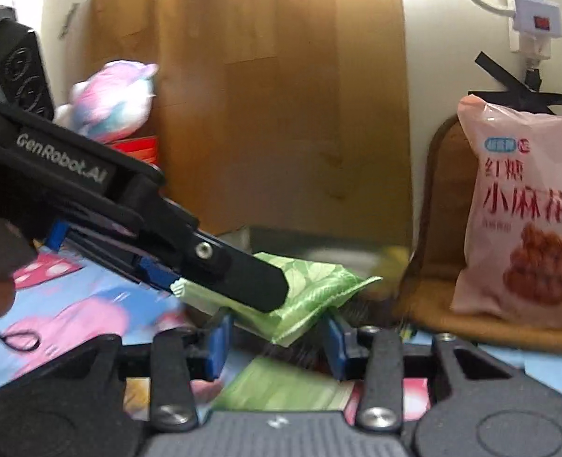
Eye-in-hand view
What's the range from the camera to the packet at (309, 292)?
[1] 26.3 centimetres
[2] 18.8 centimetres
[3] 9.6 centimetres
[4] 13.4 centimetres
4

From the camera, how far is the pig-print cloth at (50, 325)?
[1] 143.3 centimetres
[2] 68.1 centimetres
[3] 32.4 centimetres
3

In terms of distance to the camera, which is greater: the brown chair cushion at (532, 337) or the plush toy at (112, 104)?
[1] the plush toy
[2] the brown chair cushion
1

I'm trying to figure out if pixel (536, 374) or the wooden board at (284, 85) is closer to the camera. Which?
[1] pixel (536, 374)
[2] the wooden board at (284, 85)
1

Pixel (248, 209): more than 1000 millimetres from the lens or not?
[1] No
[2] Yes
1

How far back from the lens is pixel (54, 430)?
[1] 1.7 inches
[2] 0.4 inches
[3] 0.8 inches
1

